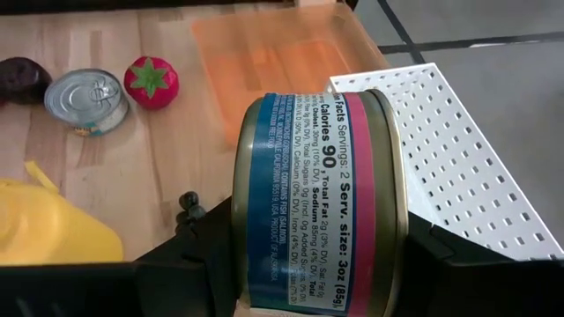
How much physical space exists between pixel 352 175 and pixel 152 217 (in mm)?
313

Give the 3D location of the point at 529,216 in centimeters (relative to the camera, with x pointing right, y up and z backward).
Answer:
(23.7, -5.7, -27.0)

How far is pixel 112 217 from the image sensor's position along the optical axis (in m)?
0.322

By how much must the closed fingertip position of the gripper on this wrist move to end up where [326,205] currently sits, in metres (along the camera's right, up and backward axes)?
(0.001, 0.006, 0.038)

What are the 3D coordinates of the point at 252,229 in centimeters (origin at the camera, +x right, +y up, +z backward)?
(-0.7, -1.9, -7.4)

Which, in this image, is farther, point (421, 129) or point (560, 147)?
point (560, 147)

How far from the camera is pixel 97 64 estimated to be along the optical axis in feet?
1.360

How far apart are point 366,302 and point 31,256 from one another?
208 mm

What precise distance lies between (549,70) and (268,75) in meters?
2.503

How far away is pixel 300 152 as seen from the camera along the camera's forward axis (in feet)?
0.249

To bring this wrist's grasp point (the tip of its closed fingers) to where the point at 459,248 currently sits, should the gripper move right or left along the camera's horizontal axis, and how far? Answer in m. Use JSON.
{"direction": "right", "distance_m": 0.029}

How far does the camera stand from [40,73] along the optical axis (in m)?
0.346

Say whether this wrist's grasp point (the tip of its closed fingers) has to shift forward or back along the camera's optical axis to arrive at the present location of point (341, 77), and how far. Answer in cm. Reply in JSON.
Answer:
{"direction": "forward", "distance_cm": 19.8}

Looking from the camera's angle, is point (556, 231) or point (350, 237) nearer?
point (350, 237)

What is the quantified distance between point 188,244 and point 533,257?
0.344 m

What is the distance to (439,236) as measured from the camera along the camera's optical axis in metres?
0.068

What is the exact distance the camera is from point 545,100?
6.073 ft

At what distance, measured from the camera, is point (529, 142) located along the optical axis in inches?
65.63

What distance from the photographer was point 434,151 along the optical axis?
36.3 centimetres

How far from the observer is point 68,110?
340mm

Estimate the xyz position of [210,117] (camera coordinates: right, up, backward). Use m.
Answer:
(-0.098, 0.054, -0.402)

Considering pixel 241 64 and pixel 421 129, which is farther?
pixel 241 64

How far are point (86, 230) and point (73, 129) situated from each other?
182 mm

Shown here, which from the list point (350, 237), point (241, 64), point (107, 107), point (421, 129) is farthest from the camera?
point (241, 64)

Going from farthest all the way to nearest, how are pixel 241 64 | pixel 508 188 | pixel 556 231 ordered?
pixel 556 231, pixel 241 64, pixel 508 188

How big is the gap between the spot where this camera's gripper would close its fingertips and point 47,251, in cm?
18.3

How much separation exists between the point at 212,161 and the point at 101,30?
0.954 feet
